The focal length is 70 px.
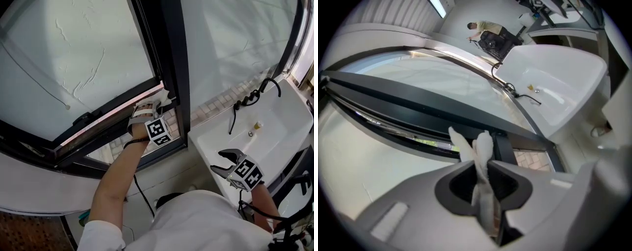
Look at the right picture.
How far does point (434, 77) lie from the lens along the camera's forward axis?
1.418 feet

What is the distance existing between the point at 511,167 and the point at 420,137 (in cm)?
17.4

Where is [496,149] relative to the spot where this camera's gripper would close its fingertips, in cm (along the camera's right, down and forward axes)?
(3.9, 1.0, 6.3)

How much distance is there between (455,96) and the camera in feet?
1.296

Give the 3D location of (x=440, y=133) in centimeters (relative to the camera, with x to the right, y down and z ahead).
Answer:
(-6.8, 1.9, 13.1)

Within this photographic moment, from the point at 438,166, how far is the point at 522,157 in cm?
116.2

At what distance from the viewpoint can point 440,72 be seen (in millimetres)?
538

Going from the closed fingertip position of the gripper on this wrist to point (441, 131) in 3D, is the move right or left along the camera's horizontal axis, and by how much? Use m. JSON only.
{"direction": "left", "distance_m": 0.072}

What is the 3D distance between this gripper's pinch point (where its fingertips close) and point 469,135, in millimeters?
56

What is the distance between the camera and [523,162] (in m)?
0.896

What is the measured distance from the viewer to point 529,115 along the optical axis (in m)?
0.486

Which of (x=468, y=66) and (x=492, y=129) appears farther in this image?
(x=468, y=66)

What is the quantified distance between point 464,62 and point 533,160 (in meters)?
2.026

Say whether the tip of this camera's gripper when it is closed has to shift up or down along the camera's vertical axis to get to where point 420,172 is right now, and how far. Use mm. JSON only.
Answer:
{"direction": "down", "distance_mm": 64}

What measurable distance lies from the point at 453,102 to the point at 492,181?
0.173m

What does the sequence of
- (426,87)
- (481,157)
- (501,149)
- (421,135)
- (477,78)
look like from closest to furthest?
(481,157), (421,135), (501,149), (426,87), (477,78)

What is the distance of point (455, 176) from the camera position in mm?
65

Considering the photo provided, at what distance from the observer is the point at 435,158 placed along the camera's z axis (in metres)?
0.160

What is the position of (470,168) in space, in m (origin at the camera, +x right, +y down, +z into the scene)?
(-0.008, 0.059, 0.089)

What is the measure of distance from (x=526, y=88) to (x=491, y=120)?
1.176m

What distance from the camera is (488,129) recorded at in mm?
190

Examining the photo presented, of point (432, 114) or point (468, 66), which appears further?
point (468, 66)

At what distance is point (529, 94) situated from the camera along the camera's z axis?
35.25 inches

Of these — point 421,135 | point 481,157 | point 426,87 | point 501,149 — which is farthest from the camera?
point 426,87

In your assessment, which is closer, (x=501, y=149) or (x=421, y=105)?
(x=421, y=105)

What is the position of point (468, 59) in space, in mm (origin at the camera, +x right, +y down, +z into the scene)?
(-249, -1986, 1832)

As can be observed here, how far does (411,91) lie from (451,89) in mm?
332
